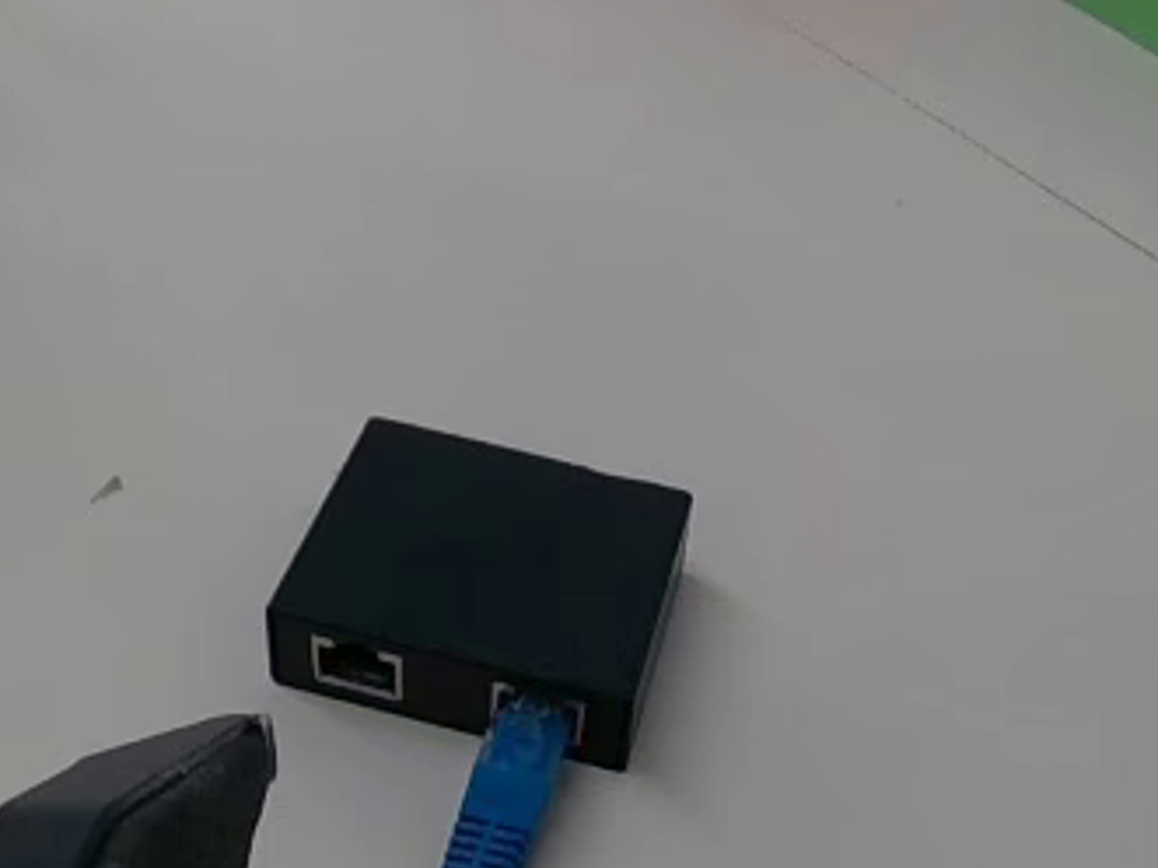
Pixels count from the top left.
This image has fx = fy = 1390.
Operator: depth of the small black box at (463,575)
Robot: The small black box at (463,575) sits about 8.0 in away.
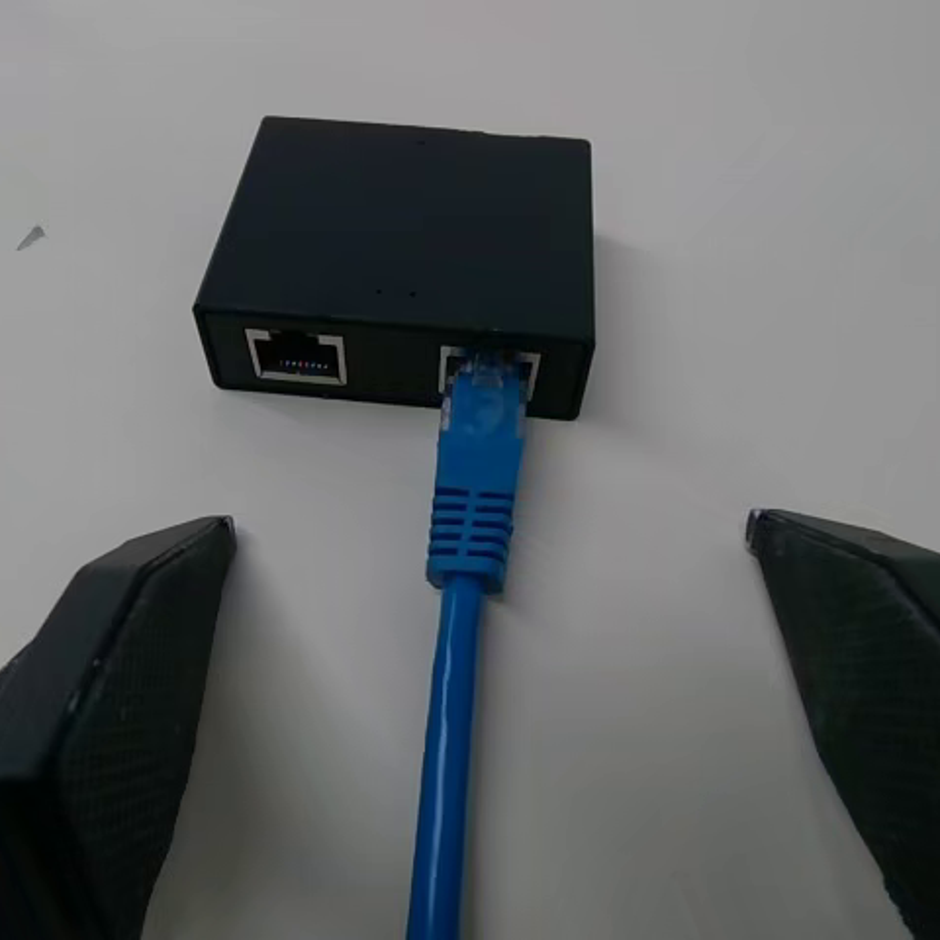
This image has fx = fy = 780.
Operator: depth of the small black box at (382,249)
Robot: The small black box at (382,249) sits about 4.4 in away.
